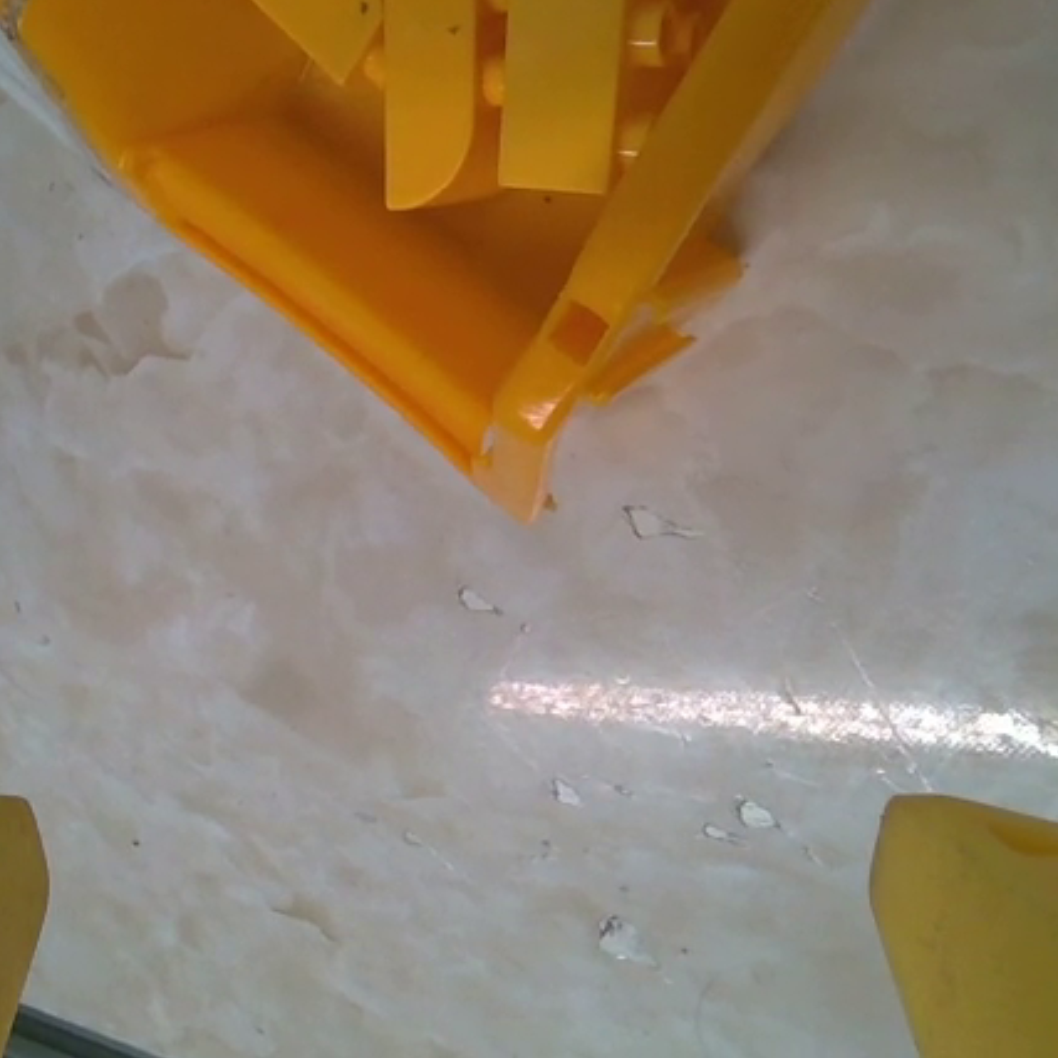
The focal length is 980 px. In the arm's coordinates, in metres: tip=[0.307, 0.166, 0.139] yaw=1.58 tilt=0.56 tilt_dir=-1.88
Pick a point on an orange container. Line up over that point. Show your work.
Orange container: at (330, 271)
Where the gripper would land: (779, 495)
Gap right in the image ~ -0.080 m
Gap up in the image ~ 0.045 m
Image right, in the arm's axes = (cos(yaw), sin(yaw)) = (cos(1.58), sin(1.58)) = (-0.009, 1.000)
Image up, in the arm's axes = (-sin(yaw), cos(yaw)) = (-1.000, -0.009)
Move = gap right * image right + gap up * image up = -0.080 * (-0.009, 1.000) + 0.045 * (-1.000, -0.009) = (-0.044, -0.080) m
Target = tip + move = (0.307, 0.166) + (-0.044, -0.080) = (0.263, 0.086) m
Length of the move = sqrt((-0.044)**2 + (-0.080)**2) = 0.091 m
Lined up already (within 0.02 m)? 0.091 >= 0.02, so no
